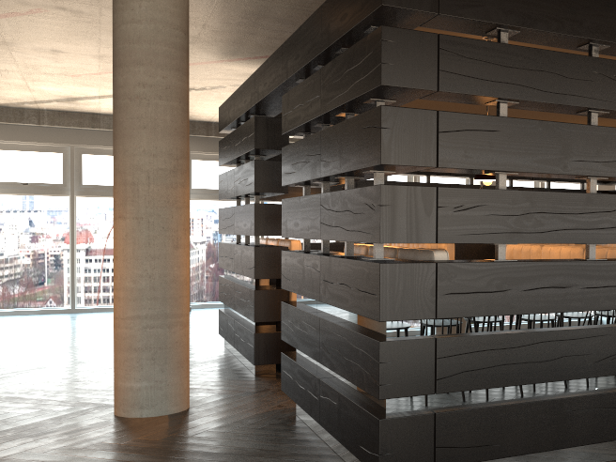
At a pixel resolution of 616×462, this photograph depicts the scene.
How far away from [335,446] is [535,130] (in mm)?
2284

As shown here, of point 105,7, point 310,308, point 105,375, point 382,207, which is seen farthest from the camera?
point 105,375

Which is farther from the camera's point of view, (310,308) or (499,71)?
(310,308)

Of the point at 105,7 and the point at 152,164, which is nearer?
the point at 152,164

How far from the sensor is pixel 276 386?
283 inches

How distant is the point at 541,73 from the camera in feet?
13.5

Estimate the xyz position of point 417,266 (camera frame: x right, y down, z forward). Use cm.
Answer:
(53, 17, 397)

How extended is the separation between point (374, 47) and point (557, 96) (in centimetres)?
101

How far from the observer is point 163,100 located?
6.28m

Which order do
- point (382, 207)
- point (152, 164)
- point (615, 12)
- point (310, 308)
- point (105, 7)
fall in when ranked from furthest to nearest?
point (105, 7)
point (152, 164)
point (310, 308)
point (615, 12)
point (382, 207)

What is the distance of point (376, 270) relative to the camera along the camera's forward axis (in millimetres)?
3994

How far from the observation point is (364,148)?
4.19 m

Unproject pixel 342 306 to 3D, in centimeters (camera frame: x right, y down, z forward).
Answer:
(19, 43, 461)

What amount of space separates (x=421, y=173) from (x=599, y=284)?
5.96m

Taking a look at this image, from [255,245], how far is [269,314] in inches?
31.7

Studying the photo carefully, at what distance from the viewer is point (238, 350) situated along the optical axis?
8.41 metres

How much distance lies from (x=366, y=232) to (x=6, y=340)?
782cm

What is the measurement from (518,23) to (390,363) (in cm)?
190

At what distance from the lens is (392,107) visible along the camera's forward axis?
394cm

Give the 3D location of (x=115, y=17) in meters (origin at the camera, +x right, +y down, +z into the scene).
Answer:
(-1.28, -1.51, 6.37)

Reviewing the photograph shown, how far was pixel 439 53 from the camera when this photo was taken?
399 centimetres

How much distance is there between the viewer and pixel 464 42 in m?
4.02

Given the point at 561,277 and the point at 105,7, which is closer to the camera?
the point at 561,277
